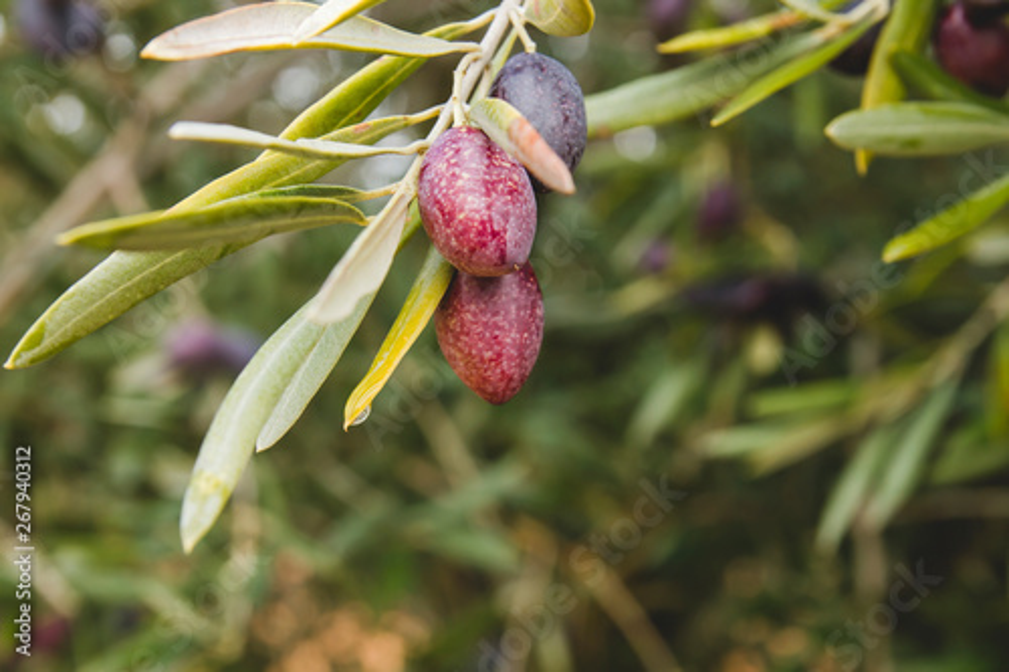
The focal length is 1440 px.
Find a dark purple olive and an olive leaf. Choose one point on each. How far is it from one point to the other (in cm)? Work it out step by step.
Dark purple olive: pixel (477, 204), depth ≈ 21.8 cm
Olive leaf: pixel (216, 225), depth ≈ 21.0 cm
Offset across the image ≈ 3.8 cm
Depth offset = 21.8 - 21.0 = 0.8 cm
Distance = sqrt(offset across the image^2 + depth offset^2) = sqrt(3.8^2 + 0.8^2) = 3.9 cm
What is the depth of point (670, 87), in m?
0.31
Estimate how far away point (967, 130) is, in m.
0.30
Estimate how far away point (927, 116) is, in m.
0.29
